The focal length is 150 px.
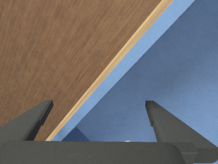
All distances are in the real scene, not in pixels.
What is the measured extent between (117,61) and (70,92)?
3.149ft

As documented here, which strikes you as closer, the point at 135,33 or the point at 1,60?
the point at 135,33

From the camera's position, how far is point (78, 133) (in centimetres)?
15.9

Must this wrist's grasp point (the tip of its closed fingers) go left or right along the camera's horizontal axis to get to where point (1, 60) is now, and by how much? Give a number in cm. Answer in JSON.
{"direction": "left", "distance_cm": 84.0}

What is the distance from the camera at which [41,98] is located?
1180mm

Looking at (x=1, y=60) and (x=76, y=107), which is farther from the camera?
(x=1, y=60)

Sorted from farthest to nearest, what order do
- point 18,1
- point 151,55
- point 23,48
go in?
point 23,48, point 18,1, point 151,55

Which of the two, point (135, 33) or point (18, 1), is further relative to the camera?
point (18, 1)

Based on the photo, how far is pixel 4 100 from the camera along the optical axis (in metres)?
1.384

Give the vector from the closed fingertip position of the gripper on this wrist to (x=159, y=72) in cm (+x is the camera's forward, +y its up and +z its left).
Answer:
(-0.4, 2.2, -4.4)

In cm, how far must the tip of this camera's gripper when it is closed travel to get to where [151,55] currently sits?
5.1

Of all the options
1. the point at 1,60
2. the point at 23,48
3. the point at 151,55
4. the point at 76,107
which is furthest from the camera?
the point at 1,60

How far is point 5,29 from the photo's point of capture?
3.574 ft

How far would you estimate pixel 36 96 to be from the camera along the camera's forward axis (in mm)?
1197

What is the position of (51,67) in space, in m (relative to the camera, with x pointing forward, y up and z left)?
(1.037, 0.099, 0.390)

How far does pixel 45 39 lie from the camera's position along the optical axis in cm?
97.9

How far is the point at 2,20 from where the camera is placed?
1074 millimetres

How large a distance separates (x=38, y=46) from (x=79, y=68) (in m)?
0.326

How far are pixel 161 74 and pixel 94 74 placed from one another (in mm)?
820

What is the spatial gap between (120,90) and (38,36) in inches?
40.41

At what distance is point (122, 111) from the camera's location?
0.442 ft

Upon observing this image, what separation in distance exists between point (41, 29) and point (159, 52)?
102.4cm

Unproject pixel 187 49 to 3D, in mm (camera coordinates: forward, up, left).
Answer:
(100, 21, -51)

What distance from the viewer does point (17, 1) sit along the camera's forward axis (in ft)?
3.182

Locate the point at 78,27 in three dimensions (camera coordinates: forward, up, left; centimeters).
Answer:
(86.4, 30.5, 17.4)

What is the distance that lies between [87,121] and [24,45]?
111.9cm
